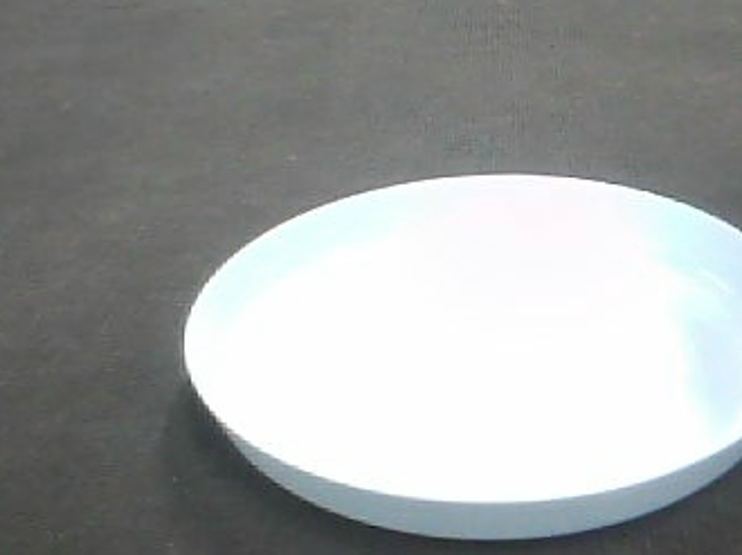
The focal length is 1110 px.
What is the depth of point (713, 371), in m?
0.33
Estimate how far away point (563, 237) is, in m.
0.41
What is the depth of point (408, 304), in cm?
36.9
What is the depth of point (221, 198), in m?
0.46
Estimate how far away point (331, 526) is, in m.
0.28
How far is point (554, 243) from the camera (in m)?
0.41
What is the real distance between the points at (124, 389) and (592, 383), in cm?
14.1
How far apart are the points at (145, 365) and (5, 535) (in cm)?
7.9
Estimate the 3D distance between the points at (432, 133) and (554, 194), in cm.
13.0
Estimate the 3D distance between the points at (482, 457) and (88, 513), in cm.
10.2
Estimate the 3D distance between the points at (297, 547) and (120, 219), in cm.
22.0
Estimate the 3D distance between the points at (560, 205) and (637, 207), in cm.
3.0
